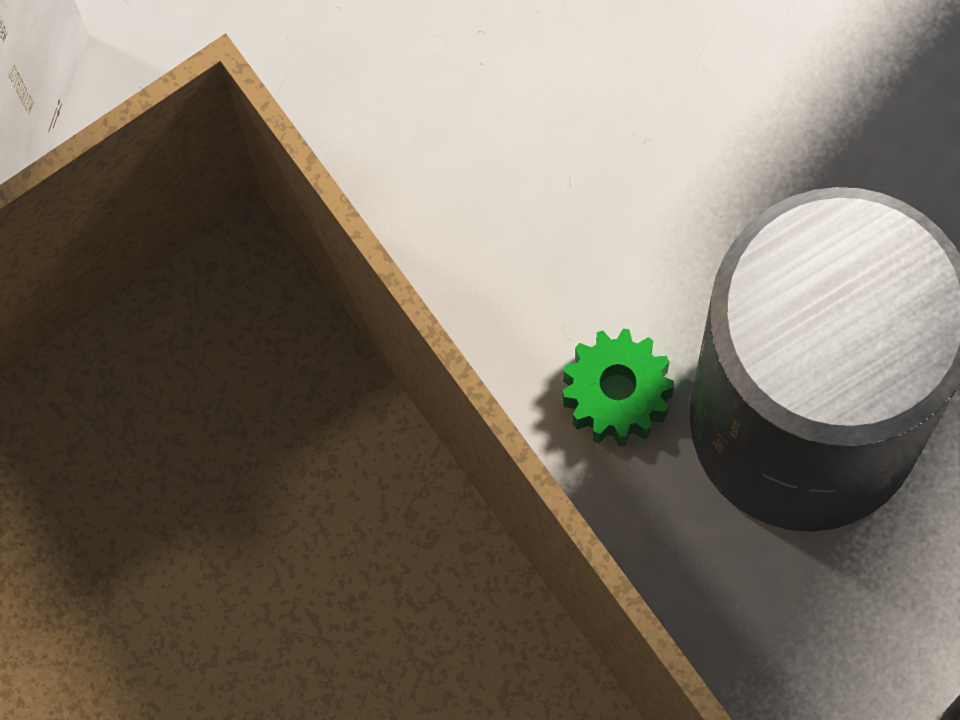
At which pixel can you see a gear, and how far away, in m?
(625, 365), 0.859 m

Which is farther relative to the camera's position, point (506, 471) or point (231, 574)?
point (231, 574)

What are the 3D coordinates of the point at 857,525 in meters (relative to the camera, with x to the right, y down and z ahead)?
(0.107, 0.047, 0.860)

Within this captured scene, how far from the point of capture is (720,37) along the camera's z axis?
896 mm

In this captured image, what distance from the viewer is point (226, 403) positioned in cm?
86.9

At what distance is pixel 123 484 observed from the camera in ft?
2.836

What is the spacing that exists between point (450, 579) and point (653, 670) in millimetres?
113

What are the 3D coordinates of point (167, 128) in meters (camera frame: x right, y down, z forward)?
(-0.081, -0.060, 0.788)

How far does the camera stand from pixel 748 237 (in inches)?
29.75

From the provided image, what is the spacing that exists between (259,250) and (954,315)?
22.4 cm

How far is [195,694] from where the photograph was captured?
33.45 inches

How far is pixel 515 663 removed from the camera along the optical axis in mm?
850

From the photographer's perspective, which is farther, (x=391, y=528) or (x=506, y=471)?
(x=391, y=528)

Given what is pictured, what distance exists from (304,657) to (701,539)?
0.382ft

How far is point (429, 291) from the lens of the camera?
0.879 metres

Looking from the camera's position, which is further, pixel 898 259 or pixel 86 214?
pixel 86 214

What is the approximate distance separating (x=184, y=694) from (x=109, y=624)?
2.9 cm

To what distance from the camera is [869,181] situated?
0.884 m
